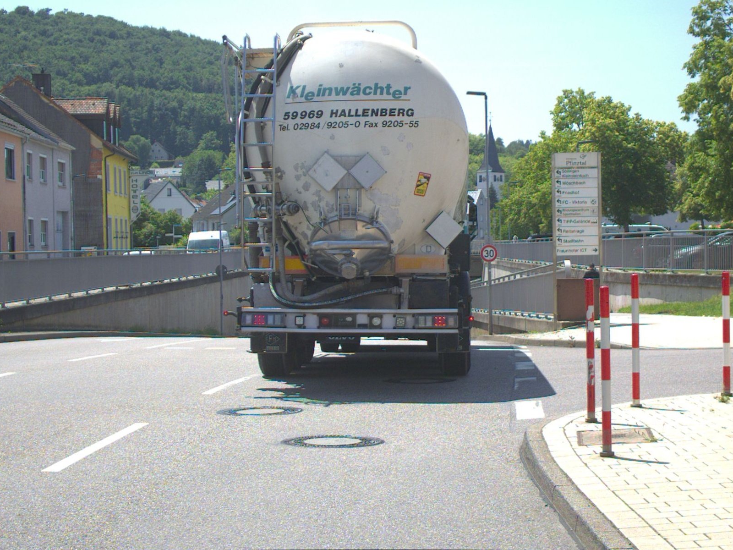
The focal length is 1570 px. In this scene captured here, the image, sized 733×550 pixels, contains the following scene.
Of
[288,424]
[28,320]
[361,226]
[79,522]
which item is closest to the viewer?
[79,522]

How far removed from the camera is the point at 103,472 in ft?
34.7

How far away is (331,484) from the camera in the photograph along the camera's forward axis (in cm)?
1014

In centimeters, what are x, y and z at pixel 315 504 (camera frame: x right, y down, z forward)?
(-30, 136, 936)

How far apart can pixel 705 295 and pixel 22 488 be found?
38.4m

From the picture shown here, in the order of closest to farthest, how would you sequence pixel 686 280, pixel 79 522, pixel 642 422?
1. pixel 79 522
2. pixel 642 422
3. pixel 686 280

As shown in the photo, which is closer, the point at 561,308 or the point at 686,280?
the point at 561,308

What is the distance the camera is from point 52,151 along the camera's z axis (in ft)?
239

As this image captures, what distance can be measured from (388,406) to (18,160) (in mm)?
52412

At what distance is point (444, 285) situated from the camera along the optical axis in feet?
53.4

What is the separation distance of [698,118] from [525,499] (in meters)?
47.0

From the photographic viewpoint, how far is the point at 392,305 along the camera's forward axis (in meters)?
16.7

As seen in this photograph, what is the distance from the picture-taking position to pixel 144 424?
44.3 feet

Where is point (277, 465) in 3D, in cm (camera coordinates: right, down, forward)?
(-62, 133, 1099)

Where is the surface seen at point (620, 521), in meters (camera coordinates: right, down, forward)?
(1.30, 1.26, 8.07)

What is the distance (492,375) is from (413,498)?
30.6 ft

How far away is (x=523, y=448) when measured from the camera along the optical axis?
1189 centimetres

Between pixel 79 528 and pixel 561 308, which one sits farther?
pixel 561 308

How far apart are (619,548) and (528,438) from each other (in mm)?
5097

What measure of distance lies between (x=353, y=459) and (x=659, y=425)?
2.37 m

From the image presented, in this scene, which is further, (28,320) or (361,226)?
(28,320)

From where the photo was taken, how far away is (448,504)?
9.33 meters

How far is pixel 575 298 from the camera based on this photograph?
108 feet
